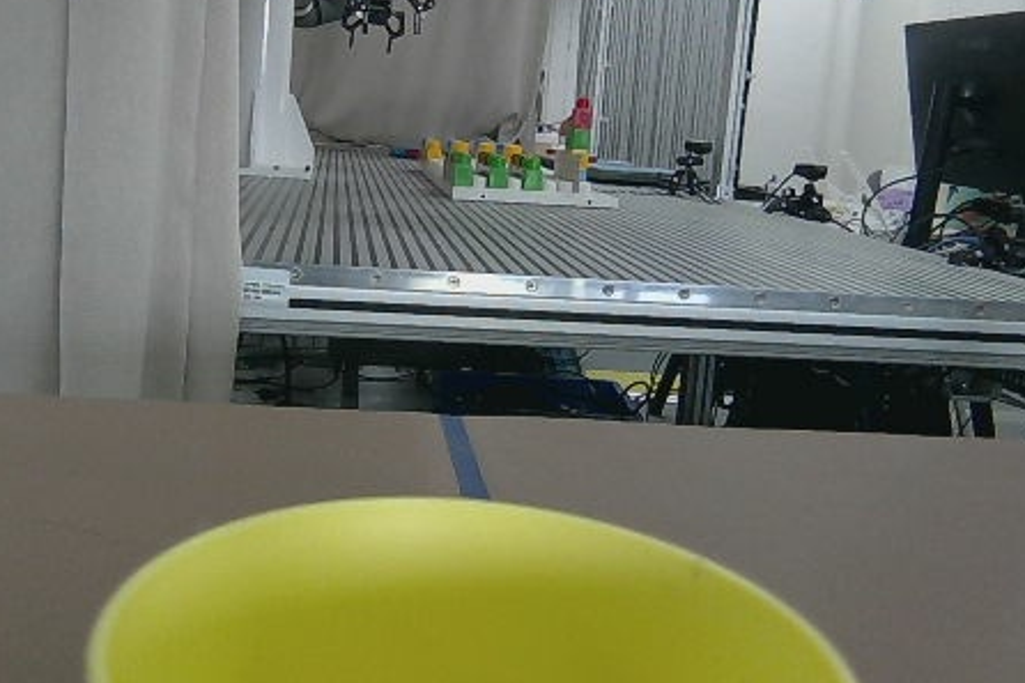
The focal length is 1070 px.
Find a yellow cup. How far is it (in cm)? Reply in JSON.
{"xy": [384, 651], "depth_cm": 14.1}
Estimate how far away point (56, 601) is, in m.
0.294
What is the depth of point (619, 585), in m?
0.139
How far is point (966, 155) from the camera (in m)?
2.013
